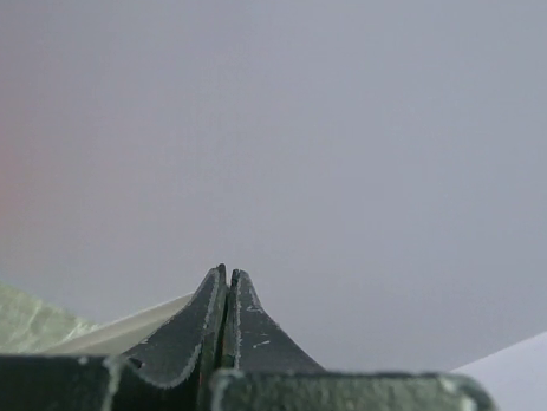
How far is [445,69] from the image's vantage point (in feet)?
1.66

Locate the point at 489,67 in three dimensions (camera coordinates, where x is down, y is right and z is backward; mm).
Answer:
(-147, 230, -508)

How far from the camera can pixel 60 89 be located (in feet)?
1.61

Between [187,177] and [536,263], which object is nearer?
[187,177]

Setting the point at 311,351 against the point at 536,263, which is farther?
the point at 311,351

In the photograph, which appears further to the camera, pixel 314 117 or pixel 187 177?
pixel 187 177

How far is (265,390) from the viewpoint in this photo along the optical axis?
3.2 cm

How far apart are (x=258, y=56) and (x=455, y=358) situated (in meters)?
0.78

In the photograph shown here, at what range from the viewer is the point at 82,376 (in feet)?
0.11

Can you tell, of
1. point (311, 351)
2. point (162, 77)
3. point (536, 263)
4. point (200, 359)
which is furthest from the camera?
point (311, 351)

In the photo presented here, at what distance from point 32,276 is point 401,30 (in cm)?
60.7

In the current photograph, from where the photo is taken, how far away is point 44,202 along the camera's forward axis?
1.943 ft

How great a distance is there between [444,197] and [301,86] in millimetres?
269

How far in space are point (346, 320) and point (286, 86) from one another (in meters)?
0.49

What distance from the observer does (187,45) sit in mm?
470

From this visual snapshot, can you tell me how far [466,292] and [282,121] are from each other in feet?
1.58

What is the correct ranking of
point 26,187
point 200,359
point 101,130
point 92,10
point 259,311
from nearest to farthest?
point 200,359, point 259,311, point 92,10, point 101,130, point 26,187

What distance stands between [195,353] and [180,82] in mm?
455

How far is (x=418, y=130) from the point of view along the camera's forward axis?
56.1 cm

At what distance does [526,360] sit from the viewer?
932 mm

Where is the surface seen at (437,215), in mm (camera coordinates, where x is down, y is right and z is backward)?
(15, 232, -666)

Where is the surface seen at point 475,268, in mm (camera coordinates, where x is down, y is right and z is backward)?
(103, 325, -757)

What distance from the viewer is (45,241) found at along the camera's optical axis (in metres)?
0.64
